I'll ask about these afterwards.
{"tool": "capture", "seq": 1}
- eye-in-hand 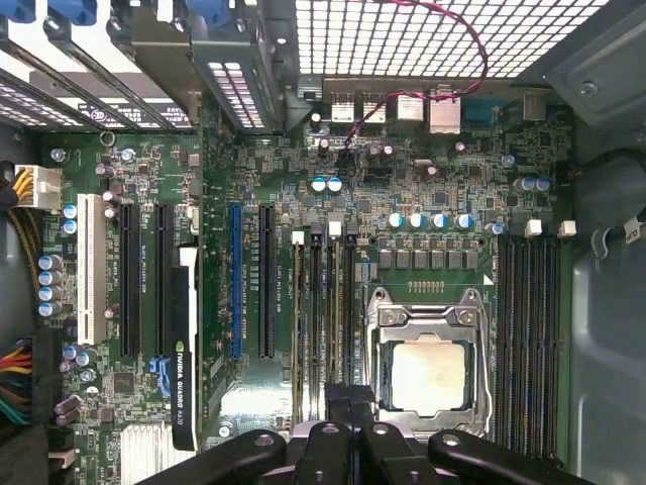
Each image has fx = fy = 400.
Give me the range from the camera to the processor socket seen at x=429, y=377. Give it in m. 0.236 m
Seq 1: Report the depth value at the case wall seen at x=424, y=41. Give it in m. 0.168 m
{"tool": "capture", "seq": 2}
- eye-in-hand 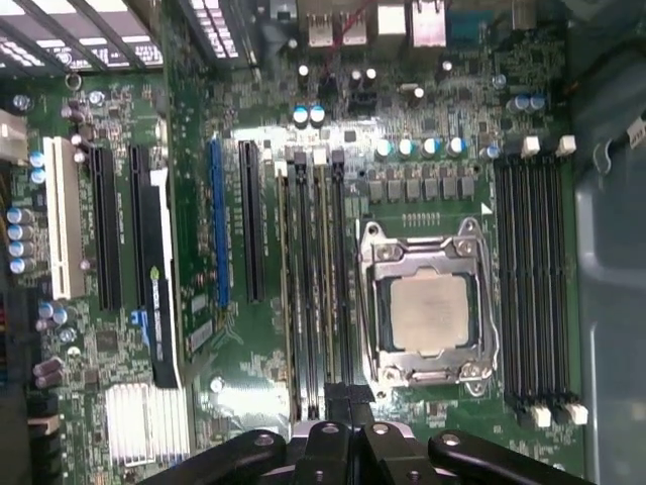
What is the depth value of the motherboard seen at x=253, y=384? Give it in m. 0.228 m
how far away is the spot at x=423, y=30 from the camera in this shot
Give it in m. 0.199 m
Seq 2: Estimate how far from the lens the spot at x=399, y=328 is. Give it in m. 0.223 m
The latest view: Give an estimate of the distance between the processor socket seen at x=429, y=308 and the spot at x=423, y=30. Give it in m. 0.145 m
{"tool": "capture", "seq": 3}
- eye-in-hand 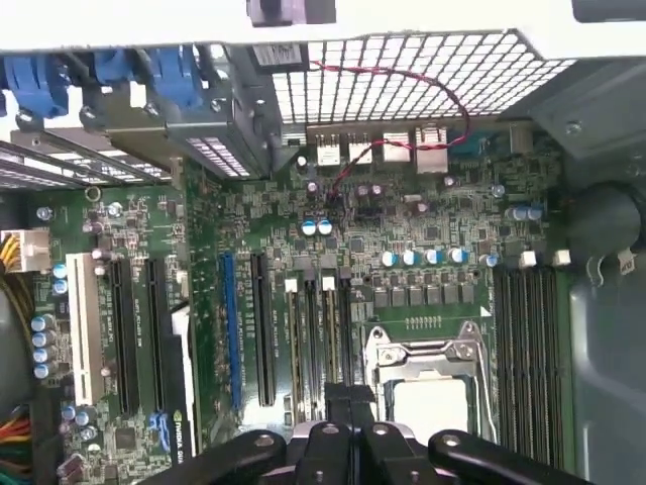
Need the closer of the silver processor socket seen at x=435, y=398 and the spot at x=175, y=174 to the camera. The spot at x=175, y=174
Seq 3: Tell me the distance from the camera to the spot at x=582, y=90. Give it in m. 0.159 m
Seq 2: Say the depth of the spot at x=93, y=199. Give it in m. 0.216 m
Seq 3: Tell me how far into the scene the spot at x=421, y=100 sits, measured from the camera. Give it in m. 0.176 m
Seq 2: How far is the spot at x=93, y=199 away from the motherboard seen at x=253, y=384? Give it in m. 0.136 m
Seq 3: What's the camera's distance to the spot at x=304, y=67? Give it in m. 0.110 m
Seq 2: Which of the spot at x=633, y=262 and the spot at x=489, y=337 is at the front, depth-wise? The spot at x=633, y=262
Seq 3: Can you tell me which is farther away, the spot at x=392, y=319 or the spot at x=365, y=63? The spot at x=392, y=319
